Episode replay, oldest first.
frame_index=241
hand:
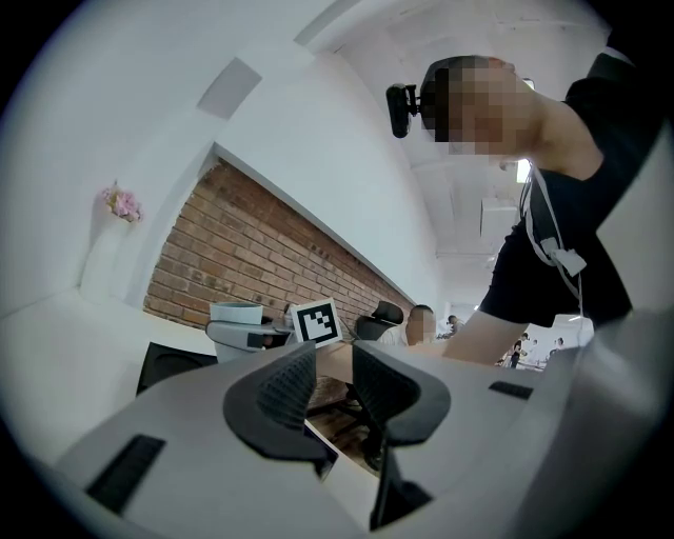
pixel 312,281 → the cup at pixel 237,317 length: 76 cm
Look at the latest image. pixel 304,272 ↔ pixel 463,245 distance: 374 cm
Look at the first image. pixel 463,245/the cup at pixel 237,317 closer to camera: the cup at pixel 237,317
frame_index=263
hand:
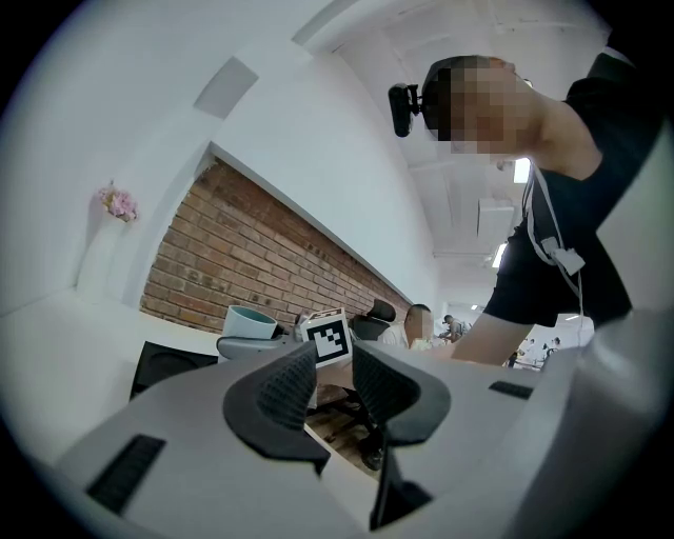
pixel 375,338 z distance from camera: 119 cm
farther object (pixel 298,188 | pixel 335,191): pixel 335,191
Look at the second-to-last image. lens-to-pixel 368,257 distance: 116 cm
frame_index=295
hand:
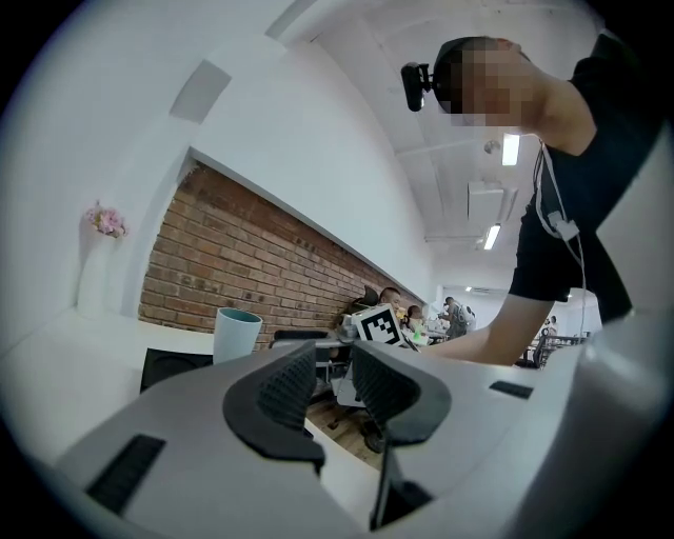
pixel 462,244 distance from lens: 373 cm
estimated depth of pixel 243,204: 67 cm
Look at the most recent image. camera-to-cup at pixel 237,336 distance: 20 cm
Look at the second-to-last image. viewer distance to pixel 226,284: 62 cm
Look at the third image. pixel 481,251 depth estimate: 338 cm
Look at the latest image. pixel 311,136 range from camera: 77 cm
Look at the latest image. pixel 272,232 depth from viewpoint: 80 cm
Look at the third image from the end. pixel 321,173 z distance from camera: 78 cm
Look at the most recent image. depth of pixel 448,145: 132 cm
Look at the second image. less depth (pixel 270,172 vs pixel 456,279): pixel 270,172
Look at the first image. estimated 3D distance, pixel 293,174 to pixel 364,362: 79 cm
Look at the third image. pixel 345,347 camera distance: 20 cm
